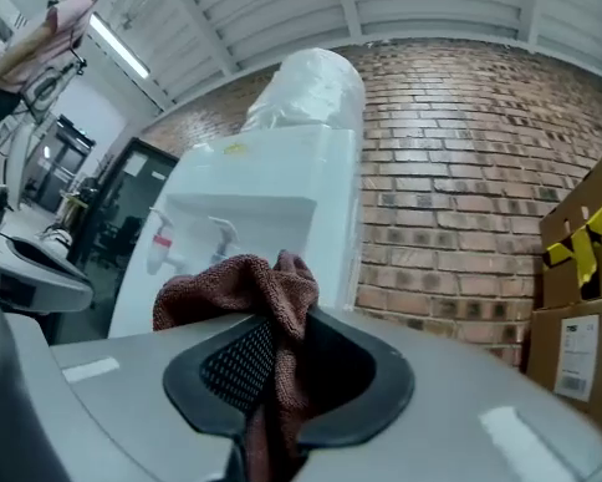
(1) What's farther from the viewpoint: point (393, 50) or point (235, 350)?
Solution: Point (393, 50).
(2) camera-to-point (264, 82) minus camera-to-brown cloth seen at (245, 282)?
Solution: About 1072 mm.
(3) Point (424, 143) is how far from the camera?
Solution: About 567 mm.
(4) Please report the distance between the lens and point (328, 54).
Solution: About 355 mm.
